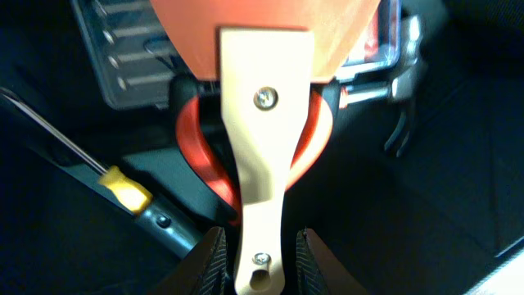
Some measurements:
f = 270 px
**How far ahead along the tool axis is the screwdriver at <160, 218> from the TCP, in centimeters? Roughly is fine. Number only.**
3

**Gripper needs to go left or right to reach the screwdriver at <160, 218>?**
left

